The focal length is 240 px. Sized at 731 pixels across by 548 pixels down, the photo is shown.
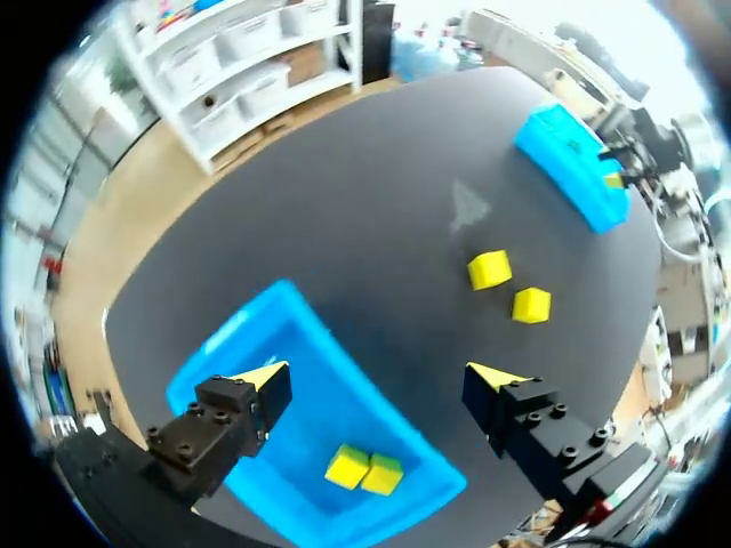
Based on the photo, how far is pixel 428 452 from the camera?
14.2 centimetres

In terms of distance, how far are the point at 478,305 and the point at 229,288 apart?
27.6 centimetres

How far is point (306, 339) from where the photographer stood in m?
0.225

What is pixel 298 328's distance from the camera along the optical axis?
227 millimetres

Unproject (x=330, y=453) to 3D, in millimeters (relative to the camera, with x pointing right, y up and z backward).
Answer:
(-47, -181, -197)

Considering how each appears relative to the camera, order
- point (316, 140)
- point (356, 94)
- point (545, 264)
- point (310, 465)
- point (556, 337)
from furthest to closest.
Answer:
point (356, 94), point (316, 140), point (545, 264), point (556, 337), point (310, 465)

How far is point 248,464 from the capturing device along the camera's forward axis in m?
0.180

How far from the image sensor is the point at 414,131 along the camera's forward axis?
0.983ft

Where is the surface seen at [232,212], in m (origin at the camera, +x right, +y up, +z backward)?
(-0.181, 0.083, -0.255)

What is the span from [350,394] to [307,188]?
0.765ft

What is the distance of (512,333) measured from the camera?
9.23 inches

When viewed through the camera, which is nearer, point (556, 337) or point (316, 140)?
point (556, 337)

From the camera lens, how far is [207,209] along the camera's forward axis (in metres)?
0.256

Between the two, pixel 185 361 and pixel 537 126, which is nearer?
pixel 185 361

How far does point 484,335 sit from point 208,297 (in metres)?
0.315

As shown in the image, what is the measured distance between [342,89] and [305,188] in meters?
1.615

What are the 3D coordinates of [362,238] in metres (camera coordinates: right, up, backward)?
(-0.015, 0.044, -0.254)

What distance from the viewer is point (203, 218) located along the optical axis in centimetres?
25.3

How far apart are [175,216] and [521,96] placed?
171.8 cm

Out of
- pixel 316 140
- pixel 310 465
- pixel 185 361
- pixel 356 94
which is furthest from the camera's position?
pixel 356 94

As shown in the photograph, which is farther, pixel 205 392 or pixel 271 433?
pixel 271 433

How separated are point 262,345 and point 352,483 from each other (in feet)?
0.534

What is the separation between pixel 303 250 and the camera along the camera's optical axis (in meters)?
0.248
